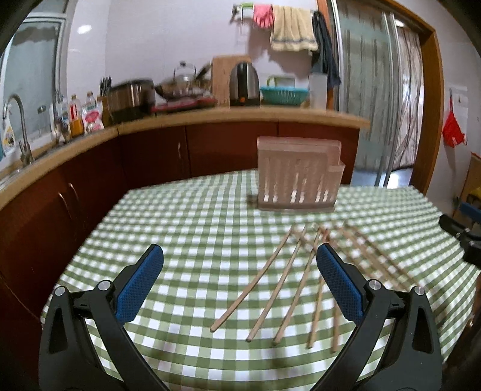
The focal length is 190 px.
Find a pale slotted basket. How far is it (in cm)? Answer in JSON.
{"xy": [299, 171], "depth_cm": 34.4}
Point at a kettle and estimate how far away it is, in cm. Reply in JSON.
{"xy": [244, 80], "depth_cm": 71.4}
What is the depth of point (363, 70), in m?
1.102
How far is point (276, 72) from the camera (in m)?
1.017
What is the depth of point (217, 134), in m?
0.699
